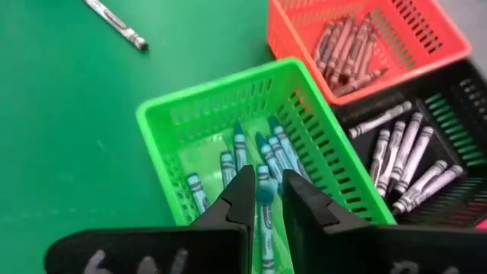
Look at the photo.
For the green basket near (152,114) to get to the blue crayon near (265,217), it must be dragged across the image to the right.
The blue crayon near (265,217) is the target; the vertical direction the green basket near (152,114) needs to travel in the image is down.
